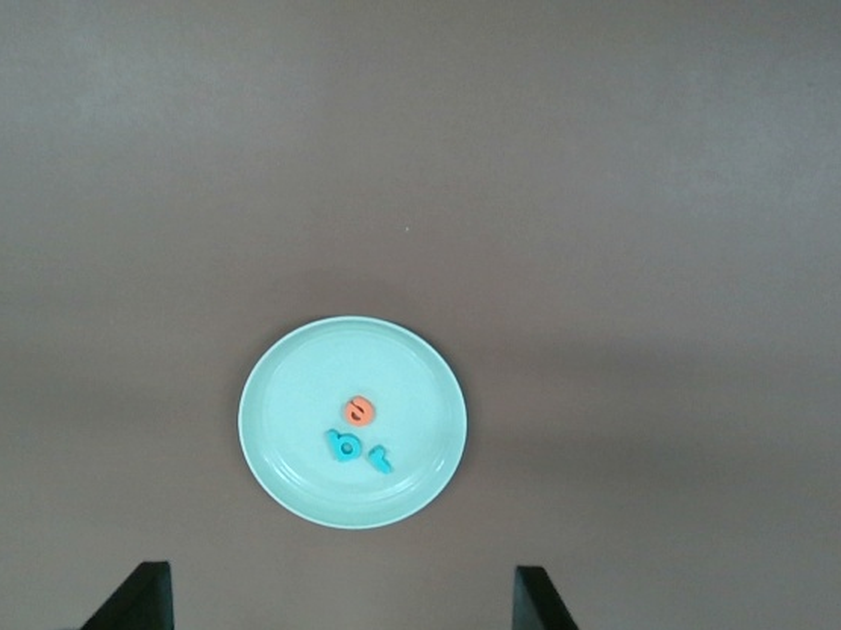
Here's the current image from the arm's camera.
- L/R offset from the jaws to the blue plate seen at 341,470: 2.8cm to the left.
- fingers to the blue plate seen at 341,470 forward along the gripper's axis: 37.5cm.
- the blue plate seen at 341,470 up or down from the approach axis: Down.
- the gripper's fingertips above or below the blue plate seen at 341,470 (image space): Below.
